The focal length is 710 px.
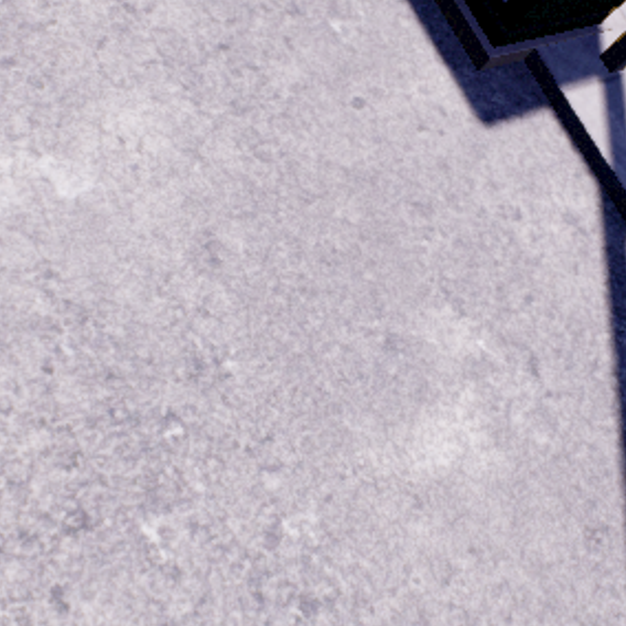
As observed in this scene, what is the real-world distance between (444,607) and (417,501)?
0.50 metres

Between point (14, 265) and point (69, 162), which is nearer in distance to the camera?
point (14, 265)

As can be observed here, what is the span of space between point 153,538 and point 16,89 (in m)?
2.35

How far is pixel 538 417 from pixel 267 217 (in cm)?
198

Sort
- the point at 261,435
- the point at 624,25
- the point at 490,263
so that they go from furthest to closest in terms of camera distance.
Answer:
the point at 624,25, the point at 490,263, the point at 261,435

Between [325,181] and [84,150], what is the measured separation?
4.44 feet

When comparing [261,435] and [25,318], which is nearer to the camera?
[25,318]

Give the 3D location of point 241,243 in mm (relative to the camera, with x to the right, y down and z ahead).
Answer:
(-380, -401, 3860)

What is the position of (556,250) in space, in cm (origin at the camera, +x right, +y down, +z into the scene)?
(167, -45, 468)

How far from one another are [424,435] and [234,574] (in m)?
1.21

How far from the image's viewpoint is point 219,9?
4318 mm

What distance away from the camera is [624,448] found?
434 centimetres

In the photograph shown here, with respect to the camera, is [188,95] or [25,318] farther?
[188,95]

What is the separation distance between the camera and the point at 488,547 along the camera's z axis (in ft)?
12.5

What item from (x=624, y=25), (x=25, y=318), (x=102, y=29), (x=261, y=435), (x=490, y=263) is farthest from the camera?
(x=624, y=25)

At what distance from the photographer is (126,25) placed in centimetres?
404

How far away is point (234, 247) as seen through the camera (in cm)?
384

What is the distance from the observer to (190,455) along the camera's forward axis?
343 centimetres

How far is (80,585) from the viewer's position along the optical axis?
3114 mm

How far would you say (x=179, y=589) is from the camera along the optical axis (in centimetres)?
324

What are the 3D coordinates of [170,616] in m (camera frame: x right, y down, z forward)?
(-0.59, 1.25, 3.20)

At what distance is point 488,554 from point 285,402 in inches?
52.7

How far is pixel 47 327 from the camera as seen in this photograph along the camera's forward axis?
338 cm
